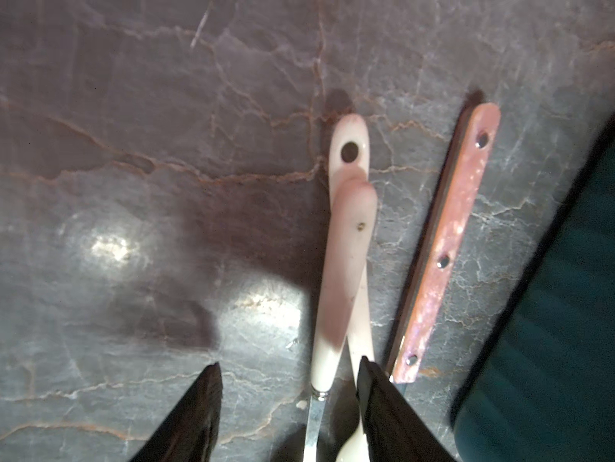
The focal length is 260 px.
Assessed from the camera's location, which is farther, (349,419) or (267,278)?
(349,419)

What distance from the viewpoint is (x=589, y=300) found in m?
0.118

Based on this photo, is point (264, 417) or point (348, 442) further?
point (348, 442)

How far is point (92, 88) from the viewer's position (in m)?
0.066

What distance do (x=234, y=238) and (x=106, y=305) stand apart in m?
0.049

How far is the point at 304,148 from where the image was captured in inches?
3.51

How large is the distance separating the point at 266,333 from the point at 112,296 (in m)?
0.058

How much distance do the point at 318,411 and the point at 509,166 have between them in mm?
137

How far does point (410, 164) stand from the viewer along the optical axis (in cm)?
10.4

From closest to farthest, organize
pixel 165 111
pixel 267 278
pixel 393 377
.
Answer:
pixel 165 111
pixel 267 278
pixel 393 377

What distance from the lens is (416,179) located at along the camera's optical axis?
0.352 ft

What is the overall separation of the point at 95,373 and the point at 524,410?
0.615 ft

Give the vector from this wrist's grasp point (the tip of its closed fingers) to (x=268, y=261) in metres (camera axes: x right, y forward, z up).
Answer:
(-0.009, 0.003, 0.039)

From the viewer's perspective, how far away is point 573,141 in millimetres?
126

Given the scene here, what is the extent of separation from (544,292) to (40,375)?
21.7cm

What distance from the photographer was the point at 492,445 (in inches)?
5.48

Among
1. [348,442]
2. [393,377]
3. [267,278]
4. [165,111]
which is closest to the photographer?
[165,111]

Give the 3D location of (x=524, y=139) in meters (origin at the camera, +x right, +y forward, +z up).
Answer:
(0.093, 0.117, 0.037)

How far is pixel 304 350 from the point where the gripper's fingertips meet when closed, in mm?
24

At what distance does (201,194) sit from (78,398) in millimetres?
88

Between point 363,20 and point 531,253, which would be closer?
point 363,20

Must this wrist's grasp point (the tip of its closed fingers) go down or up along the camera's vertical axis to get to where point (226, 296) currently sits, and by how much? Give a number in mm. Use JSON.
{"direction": "up", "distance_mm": 26}

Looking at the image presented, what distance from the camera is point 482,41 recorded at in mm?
97

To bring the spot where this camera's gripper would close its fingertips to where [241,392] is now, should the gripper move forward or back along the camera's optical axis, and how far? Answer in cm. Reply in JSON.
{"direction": "forward", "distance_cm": 2.0}

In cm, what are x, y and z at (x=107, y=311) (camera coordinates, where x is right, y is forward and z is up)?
(-7.0, 8.6, -2.6)

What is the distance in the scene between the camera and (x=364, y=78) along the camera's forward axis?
0.290 feet

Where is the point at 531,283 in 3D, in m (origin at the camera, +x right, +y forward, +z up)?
(0.114, 0.141, -0.025)
